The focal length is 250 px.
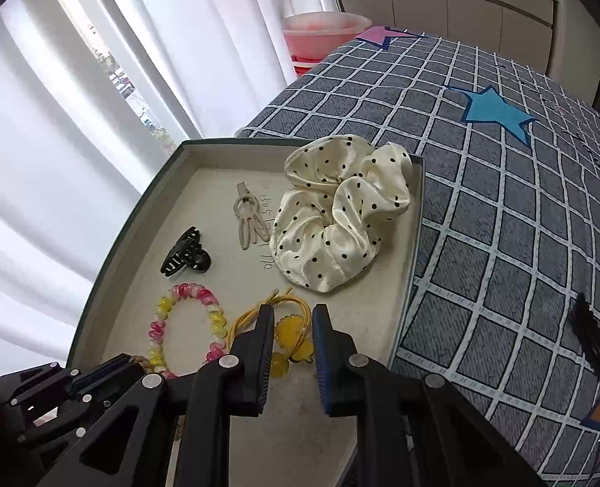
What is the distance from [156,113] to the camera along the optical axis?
499 millimetres

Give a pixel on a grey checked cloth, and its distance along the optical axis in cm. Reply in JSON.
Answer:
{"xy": [504, 215], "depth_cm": 14.5}

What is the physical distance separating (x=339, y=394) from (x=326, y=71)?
0.361 metres

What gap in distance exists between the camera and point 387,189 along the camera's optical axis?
0.118 metres

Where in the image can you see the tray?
[397,298]

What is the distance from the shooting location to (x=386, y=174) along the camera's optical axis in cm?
11.9

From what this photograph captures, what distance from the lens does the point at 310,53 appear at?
79.4cm

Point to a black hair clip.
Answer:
[591, 335]

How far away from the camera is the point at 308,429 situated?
0.111 metres

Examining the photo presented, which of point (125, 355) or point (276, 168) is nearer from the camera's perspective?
point (125, 355)

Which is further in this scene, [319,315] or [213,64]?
[213,64]

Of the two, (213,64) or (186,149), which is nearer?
(186,149)

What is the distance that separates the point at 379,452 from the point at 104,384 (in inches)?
6.21

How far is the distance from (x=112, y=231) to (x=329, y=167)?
1.809 feet

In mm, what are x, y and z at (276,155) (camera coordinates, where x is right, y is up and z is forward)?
(-18, 68, 188)

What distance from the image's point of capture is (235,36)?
1.879 ft

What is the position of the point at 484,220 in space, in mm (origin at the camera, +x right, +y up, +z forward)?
(133, 17, 147)

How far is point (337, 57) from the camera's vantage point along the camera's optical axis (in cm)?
30.7

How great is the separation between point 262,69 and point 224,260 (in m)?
0.830

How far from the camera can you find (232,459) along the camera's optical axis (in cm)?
10.7
